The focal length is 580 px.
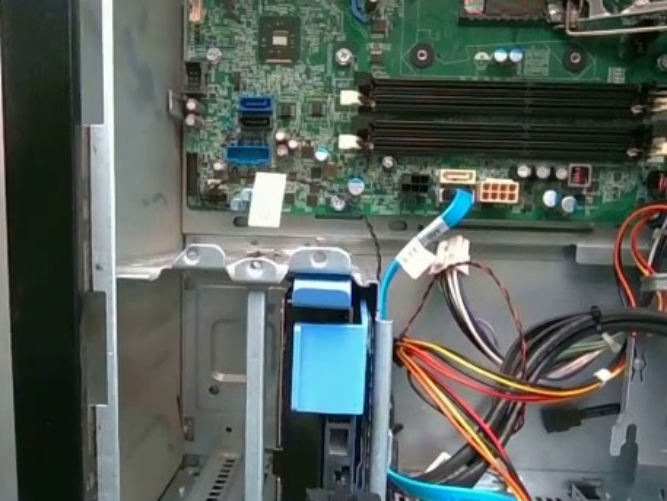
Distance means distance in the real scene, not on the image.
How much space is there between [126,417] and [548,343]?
0.189 meters

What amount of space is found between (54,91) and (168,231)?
0.144 metres

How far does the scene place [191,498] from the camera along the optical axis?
0.259 m

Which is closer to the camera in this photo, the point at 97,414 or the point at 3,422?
the point at 97,414

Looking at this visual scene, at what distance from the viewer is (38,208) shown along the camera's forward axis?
0.145 m

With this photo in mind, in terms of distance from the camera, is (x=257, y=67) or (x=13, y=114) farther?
(x=257, y=67)

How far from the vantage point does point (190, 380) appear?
0.321 meters

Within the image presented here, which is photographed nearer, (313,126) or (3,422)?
(313,126)

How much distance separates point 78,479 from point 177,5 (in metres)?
0.230

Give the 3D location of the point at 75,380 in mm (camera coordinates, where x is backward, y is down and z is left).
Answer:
(-148, 35, 69)

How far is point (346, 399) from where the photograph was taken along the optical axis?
0.165 metres

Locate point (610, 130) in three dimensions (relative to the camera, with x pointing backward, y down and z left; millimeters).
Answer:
(-293, -58, -136)

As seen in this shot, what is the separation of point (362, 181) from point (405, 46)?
2.76 inches

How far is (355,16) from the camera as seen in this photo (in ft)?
0.974

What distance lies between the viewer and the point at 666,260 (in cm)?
28.2

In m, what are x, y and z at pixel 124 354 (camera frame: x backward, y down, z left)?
(-0.228, 0.042, 0.085)

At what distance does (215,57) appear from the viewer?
297 mm

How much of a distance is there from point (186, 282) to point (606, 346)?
225 mm

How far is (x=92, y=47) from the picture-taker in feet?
0.489

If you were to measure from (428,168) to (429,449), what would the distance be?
0.513 ft

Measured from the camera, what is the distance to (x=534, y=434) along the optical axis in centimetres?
32.3

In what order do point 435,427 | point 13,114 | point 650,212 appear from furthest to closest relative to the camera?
1. point 435,427
2. point 650,212
3. point 13,114

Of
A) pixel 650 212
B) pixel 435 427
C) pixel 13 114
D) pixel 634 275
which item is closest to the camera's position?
pixel 13 114
